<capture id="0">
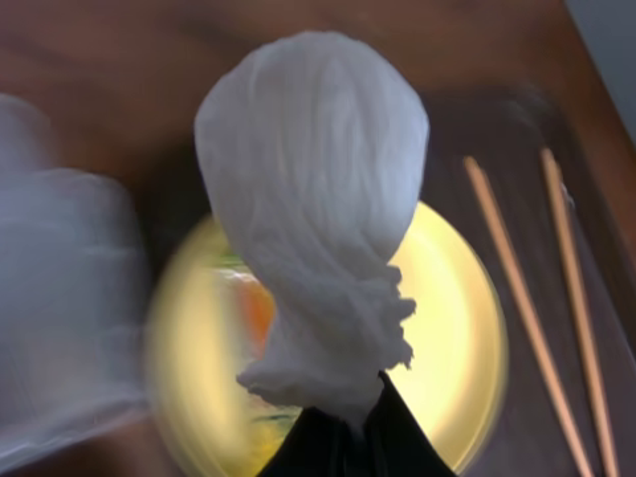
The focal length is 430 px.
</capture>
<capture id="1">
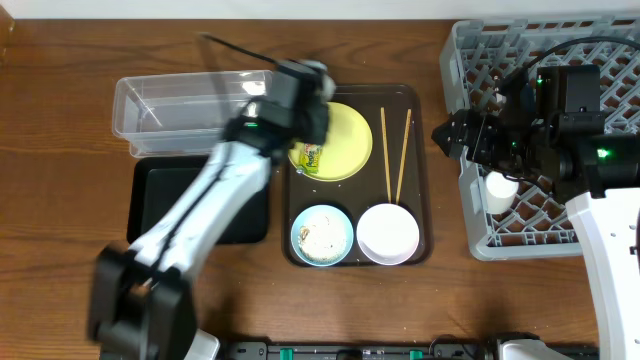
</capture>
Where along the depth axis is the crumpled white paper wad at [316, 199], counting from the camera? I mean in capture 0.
approx. 3.5 in
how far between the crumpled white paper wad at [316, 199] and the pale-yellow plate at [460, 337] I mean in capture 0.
approx. 7.8 in
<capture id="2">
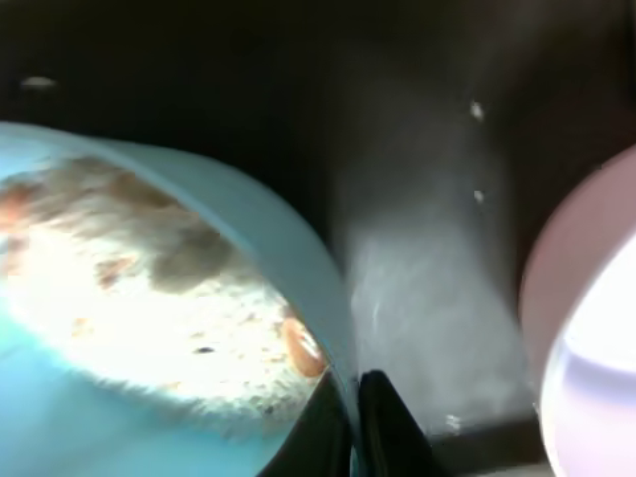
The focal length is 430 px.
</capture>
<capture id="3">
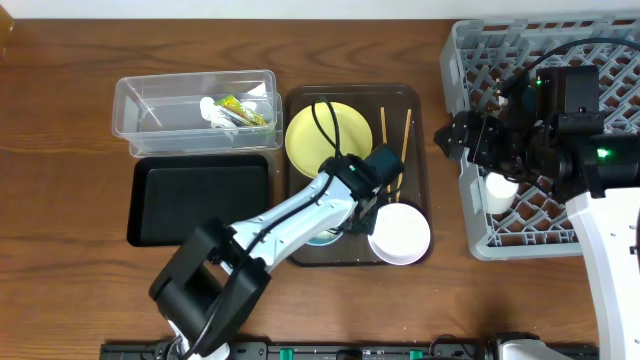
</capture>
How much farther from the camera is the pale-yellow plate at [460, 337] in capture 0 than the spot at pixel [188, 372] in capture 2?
4.6 in
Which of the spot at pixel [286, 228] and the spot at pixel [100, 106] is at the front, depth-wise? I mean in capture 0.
the spot at pixel [286, 228]
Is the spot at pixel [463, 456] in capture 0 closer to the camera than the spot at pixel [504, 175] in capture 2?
no
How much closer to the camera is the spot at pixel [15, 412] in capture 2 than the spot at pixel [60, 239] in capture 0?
4.5 in
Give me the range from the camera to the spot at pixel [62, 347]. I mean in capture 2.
approx. 5.3 in
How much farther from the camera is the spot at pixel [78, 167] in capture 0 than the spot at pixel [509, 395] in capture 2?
4.5 in
